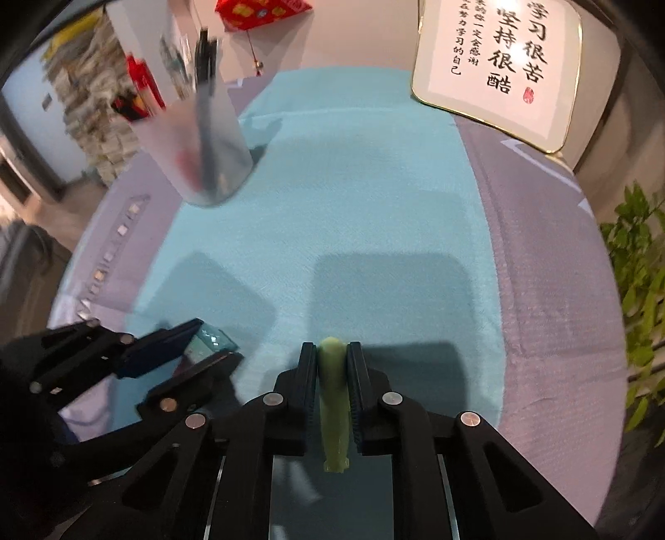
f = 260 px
Operator: What's the camera's distance to pixel (375, 477)?
Robot: 9.9 cm.
Operator: How far does pixel (380, 121) lie from the point of view of this shot?
Robot: 21.6 cm.
Operator: Hey, which is nearer the camera, pixel (430, 369) or pixel (288, 256)?
Robot: Pixel (430, 369).
Operator: distance from pixel (288, 256) to pixel (321, 75)?
Robot: 32.6 cm.
Operator: Say the depth of pixel (321, 75).
Robot: 29.2 cm.
Operator: Camera distance of pixel (295, 466)?
Robot: 10.5 cm.
Operator: What is the distance between the camera and pixel (254, 349)?
Robot: 13.5 cm.
